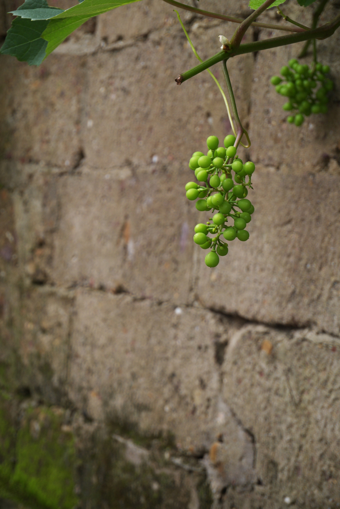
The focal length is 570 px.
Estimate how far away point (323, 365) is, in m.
0.453
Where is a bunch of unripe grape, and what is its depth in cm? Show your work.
Position in the image: (220, 196)
Endpoints: (215, 266), (228, 134)
Size in pixels = √((228 - 215)² + (266 - 134)²) = 133 px
Physical size ≈ 7.2 cm
Depth = focal length × physical size / size in pixels = 570 × 7.2 / 133 = 30.9 cm
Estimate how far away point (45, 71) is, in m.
0.639
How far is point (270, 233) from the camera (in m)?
0.483
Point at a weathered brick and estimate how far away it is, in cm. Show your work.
Position in the image: (147, 364)
Endpoints: (74, 321), (236, 428)
Size in pixels = √((236 - 74)² + (428 - 321)²) = 194 px
Physical size ≈ 19.5 cm
Depth = focal length × physical size / size in pixels = 570 × 19.5 / 194 = 57.3 cm
